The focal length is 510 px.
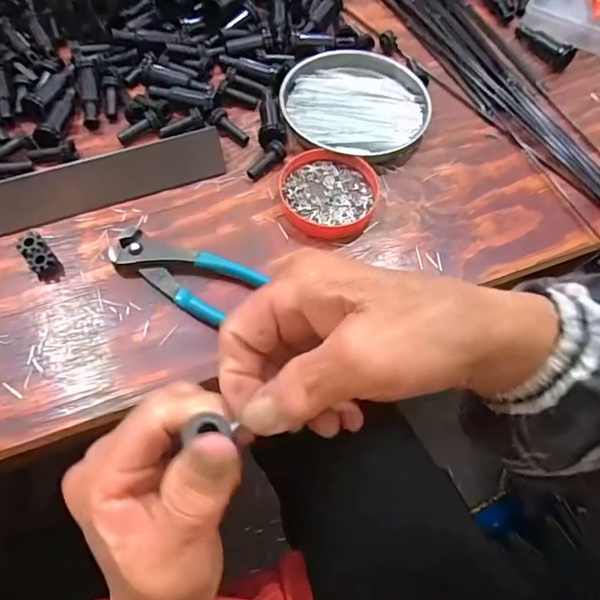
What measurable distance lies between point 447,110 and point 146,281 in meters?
0.324

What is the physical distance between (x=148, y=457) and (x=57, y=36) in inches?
18.45

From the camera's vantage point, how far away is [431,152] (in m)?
0.456

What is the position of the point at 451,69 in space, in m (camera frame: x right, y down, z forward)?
(0.153, -0.232, 0.510)

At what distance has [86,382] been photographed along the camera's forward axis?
34.0 cm

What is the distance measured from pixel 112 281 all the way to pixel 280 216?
139mm

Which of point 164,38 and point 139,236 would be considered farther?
point 164,38

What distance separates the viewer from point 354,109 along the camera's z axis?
0.466m

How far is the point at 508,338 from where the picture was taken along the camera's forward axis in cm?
20.5

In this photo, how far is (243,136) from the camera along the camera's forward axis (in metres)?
0.442

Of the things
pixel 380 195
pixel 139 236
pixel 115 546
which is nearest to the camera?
pixel 115 546

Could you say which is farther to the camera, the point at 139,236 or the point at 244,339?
the point at 139,236

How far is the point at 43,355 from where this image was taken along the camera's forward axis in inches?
13.73

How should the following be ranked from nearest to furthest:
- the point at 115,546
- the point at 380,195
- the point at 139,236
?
the point at 115,546, the point at 139,236, the point at 380,195

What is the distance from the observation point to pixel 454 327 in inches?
7.47

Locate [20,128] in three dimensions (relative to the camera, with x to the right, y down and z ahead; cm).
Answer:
(-24.2, -14.8, 43.7)

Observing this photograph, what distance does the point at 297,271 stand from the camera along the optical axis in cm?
20.2

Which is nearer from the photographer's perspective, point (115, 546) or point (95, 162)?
point (115, 546)

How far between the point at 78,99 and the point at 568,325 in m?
0.433

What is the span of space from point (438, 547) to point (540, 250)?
0.841 ft

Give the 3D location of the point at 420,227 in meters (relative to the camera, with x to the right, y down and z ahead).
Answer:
(0.099, -0.060, 0.416)

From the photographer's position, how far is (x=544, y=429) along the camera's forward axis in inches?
8.85

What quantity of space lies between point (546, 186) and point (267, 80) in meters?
0.269
